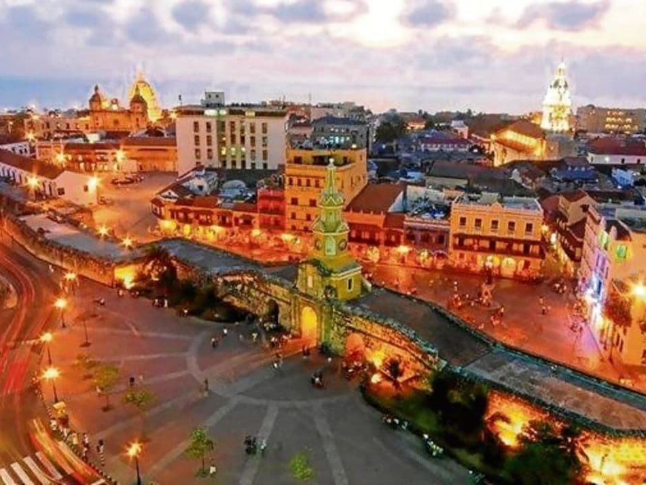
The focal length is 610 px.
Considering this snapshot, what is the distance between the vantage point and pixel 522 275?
68.7 meters

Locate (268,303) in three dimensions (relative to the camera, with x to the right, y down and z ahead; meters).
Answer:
(-5.03, 5.68, 57.05)

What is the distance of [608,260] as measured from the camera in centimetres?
5320

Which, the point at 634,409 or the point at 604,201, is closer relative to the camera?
the point at 634,409

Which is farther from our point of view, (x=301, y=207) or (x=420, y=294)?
(x=301, y=207)

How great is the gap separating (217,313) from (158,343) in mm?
7031

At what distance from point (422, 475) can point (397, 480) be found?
5.23 feet

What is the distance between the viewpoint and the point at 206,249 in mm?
68630

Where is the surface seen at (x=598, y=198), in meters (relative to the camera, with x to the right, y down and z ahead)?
(32.55, -5.14, 70.85)

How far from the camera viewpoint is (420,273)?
71412 mm

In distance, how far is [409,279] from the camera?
69.0m

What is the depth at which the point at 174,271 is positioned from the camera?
216ft

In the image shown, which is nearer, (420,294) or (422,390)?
(422,390)

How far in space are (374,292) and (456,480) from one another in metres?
19.9

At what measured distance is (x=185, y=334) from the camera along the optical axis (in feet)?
182

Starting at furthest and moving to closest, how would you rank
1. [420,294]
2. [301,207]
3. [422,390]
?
[301,207], [420,294], [422,390]

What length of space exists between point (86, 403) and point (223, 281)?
19.7m

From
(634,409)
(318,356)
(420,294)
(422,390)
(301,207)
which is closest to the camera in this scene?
(634,409)

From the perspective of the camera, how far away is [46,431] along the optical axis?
40.9 meters

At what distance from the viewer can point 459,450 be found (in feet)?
125

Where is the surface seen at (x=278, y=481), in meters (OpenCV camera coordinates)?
(-2.56, 13.95, 35.79)

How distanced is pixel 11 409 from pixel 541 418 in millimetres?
35716

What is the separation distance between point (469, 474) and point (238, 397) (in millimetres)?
17475
